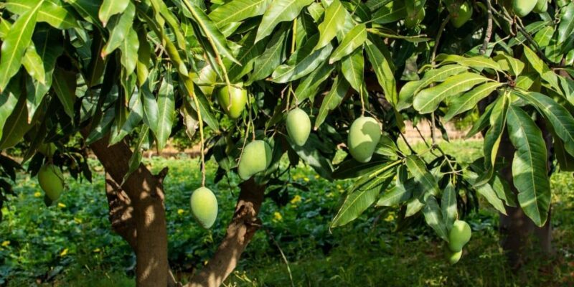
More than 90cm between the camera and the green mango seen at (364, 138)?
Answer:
yes
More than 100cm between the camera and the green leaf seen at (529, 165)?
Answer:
yes
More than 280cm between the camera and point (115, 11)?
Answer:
no
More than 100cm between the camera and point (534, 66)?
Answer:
yes
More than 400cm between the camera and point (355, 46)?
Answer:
no
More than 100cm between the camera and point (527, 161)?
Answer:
yes
